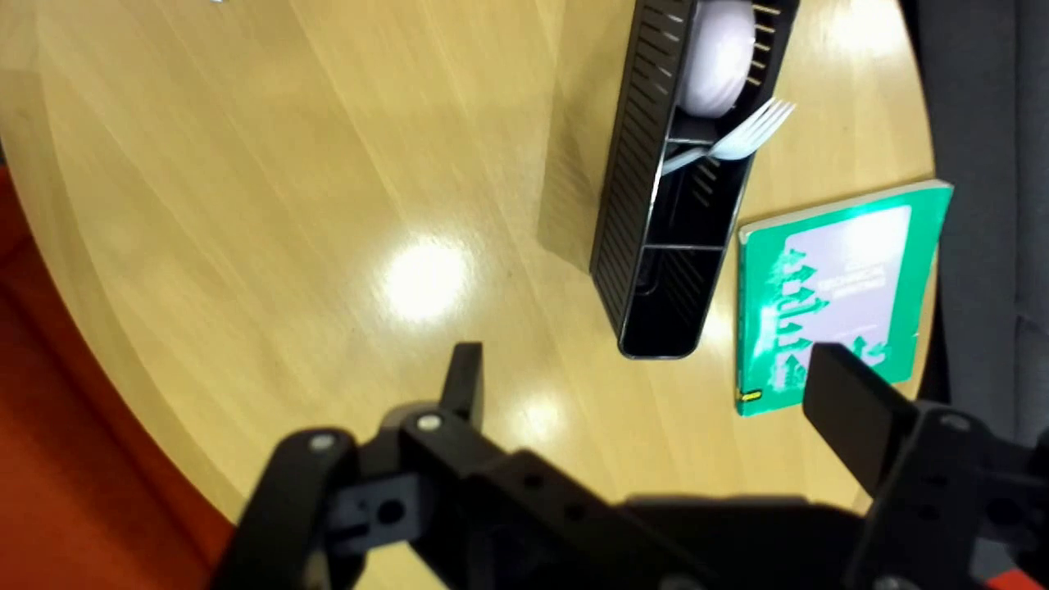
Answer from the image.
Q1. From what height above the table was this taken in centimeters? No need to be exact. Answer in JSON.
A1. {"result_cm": 44}

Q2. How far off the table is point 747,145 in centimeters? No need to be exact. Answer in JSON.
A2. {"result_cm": 11}

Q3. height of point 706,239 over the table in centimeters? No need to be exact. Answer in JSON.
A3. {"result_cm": 10}

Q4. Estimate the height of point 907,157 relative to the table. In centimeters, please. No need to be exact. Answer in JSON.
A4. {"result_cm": 0}

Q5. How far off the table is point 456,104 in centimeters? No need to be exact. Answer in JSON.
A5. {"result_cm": 0}

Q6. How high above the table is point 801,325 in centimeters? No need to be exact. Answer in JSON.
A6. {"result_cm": 2}

